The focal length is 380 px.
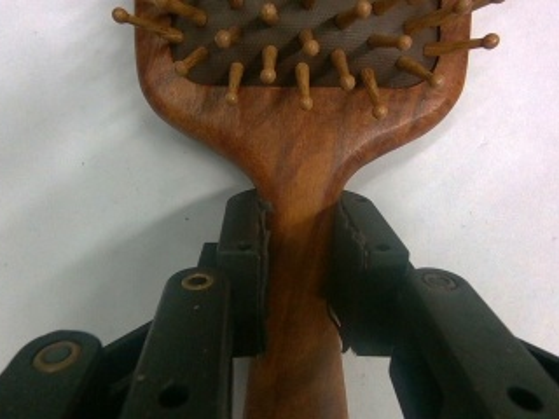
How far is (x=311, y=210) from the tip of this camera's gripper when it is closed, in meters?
0.033

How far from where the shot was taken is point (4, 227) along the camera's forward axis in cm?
10.1

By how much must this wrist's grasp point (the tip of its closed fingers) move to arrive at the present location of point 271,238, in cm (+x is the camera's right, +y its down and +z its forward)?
(-0.6, -0.1, -3.1)

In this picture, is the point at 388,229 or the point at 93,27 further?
the point at 93,27

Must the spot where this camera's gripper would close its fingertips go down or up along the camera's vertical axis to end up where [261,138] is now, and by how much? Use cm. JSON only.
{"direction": "up", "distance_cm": 2.3}

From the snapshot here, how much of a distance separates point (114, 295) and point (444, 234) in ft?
0.311

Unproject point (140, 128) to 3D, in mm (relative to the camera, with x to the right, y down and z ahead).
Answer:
(-39, -23, 104)

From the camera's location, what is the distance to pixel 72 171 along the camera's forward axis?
10.2cm

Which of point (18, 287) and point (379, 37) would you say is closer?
point (379, 37)

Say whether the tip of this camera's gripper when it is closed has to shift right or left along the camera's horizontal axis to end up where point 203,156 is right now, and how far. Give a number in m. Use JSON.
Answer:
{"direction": "left", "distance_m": 0.025}

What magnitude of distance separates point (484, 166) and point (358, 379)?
0.231 ft

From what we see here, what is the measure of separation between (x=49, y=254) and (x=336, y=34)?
0.093 metres

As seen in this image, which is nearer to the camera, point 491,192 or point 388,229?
point 388,229

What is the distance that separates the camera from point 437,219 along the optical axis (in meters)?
0.110

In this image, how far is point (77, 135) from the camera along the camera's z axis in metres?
0.102

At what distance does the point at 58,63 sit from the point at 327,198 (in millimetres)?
83

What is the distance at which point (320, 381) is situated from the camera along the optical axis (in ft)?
0.269

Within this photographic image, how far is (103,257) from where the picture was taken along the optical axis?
103mm

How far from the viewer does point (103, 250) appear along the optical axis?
0.103m

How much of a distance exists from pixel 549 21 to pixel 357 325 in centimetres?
10.5

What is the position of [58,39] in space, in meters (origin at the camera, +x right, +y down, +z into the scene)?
(-0.061, -0.047, 0.102)

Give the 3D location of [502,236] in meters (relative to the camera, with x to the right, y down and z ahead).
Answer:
(0.064, 0.008, 0.111)

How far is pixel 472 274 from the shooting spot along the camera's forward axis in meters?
0.111

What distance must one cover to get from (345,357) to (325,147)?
0.205 feet

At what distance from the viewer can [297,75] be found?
7.4 cm
